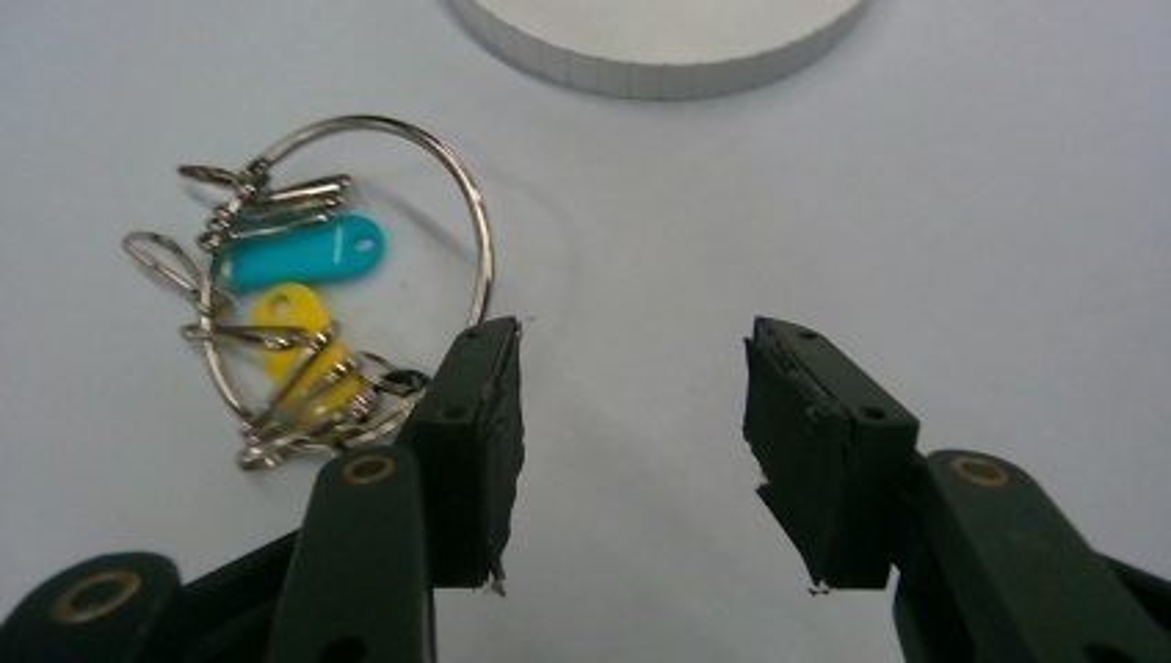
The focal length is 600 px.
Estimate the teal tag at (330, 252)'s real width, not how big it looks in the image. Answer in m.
~0.014 m.
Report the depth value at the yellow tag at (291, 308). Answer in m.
~0.166 m.
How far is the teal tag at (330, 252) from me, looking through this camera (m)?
~0.171 m.
